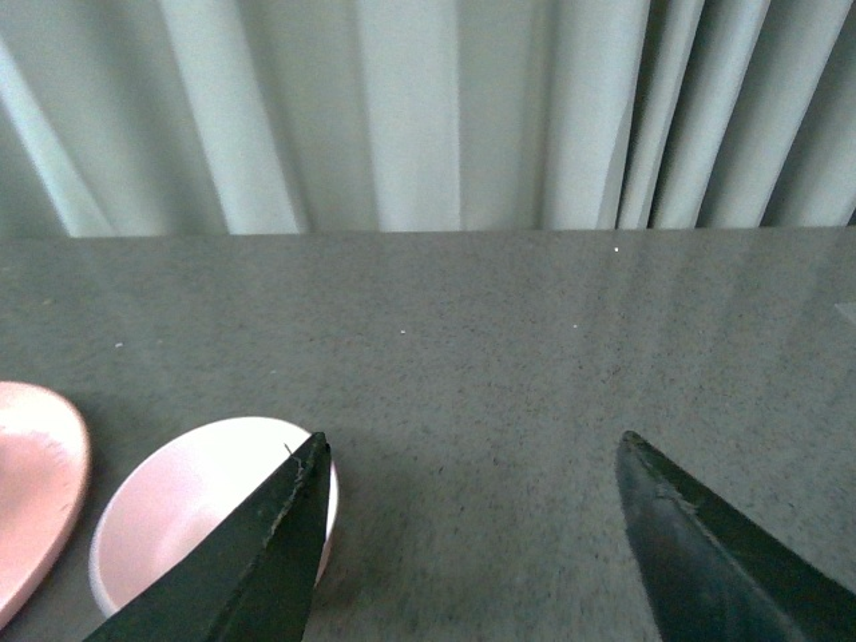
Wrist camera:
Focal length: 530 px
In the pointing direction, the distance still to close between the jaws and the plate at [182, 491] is 13.8 cm.
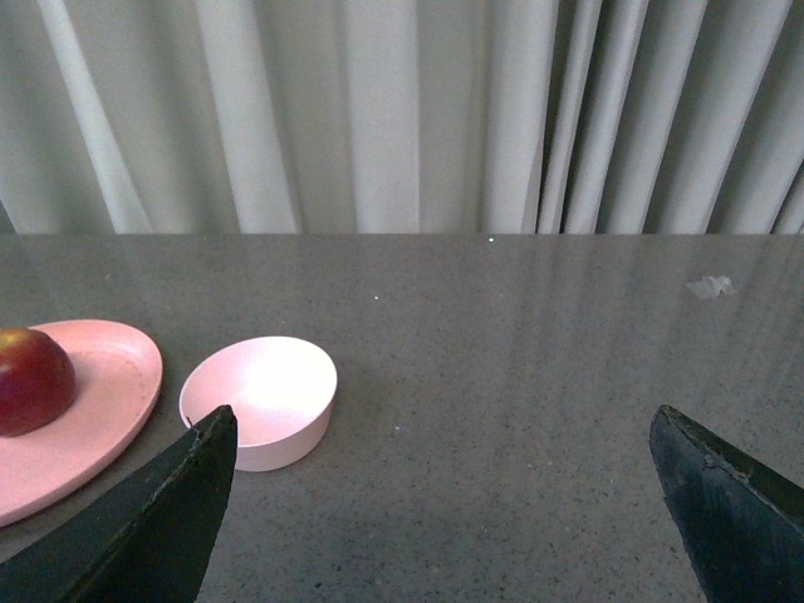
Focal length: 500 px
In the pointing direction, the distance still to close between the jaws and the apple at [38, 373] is 23.3 cm.
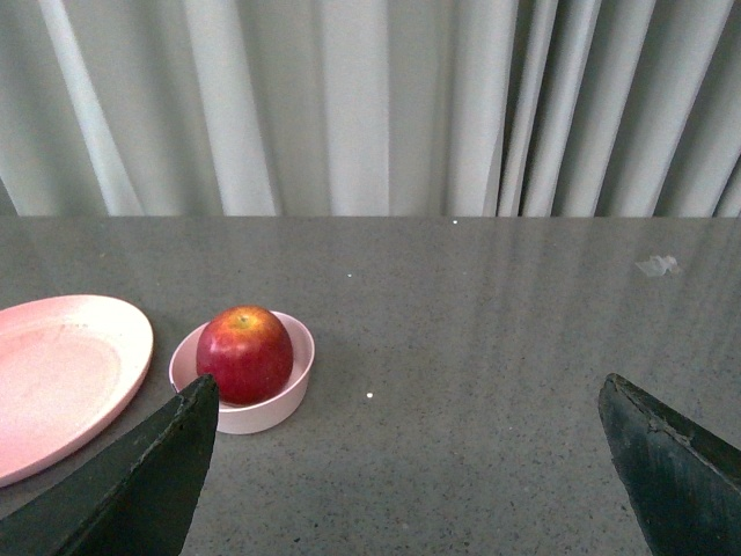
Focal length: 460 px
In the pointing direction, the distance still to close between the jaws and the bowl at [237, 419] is 17.6 cm.
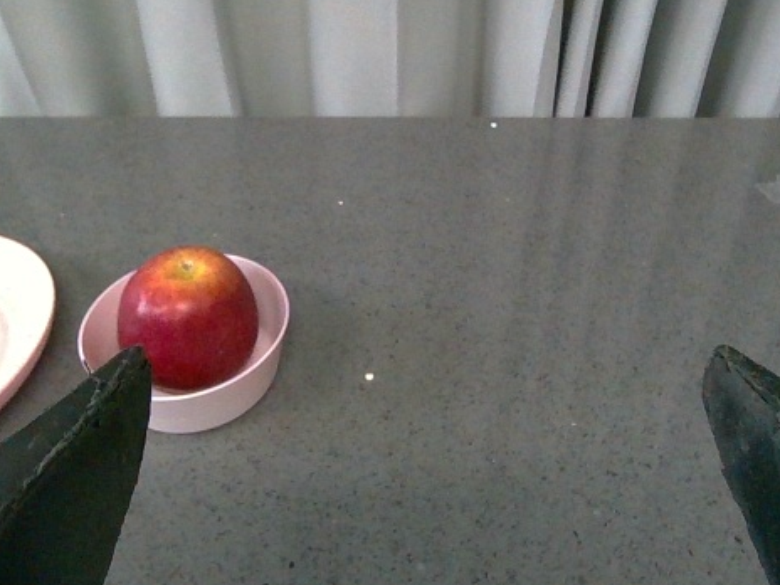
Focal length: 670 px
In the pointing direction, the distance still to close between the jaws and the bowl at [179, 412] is 17.6 cm.
